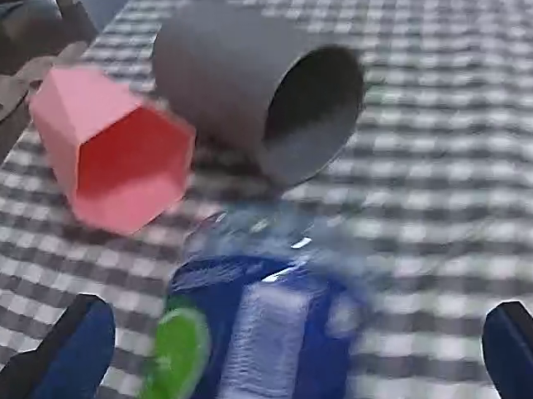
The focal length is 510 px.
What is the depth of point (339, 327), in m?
0.140
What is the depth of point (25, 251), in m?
0.245
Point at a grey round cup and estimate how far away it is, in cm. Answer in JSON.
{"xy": [266, 87], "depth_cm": 21.0}
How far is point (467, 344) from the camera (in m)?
0.181
